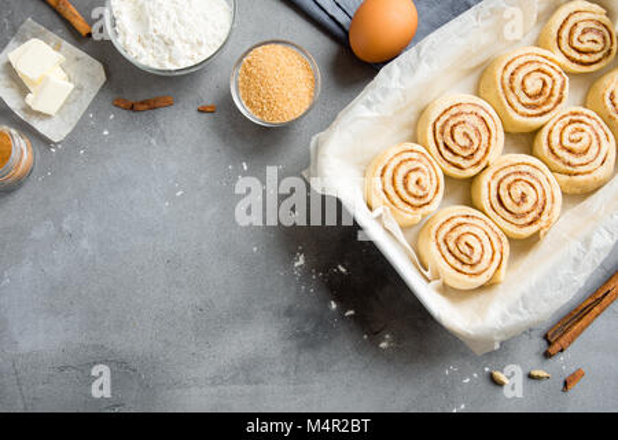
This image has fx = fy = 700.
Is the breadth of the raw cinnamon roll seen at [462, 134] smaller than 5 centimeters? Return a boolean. false
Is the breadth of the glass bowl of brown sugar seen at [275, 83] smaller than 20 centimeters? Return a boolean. true
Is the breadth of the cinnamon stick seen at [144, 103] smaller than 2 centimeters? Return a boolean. true
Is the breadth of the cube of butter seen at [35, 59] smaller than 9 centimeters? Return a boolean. true
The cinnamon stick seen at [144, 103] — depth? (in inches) It's about 21.3 inches away.
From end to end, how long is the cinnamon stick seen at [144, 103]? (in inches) It comes to about 1.8 inches.
